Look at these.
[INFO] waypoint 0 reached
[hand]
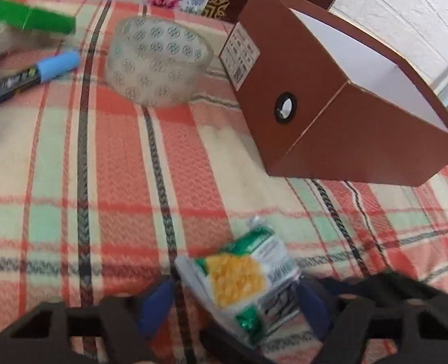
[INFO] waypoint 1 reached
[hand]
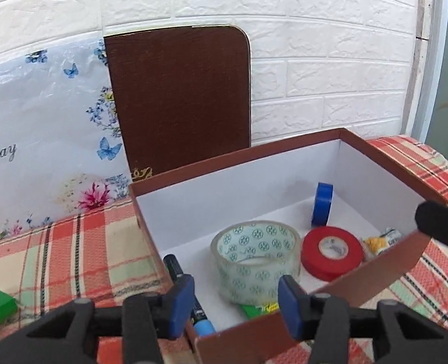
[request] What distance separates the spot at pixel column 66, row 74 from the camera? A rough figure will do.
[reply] Roughly 35 centimetres.
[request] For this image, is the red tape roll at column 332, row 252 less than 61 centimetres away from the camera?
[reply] yep
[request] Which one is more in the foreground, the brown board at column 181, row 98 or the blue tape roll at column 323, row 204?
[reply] the blue tape roll
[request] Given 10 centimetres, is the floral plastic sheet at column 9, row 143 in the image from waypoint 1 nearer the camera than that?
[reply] nope
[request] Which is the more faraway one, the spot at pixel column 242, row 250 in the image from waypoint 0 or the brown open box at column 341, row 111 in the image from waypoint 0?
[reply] The brown open box at column 341, row 111 in the image from waypoint 0 sits farther back.
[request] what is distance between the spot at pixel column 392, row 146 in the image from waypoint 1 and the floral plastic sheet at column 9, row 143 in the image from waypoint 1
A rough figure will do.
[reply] My estimate is 70 centimetres.
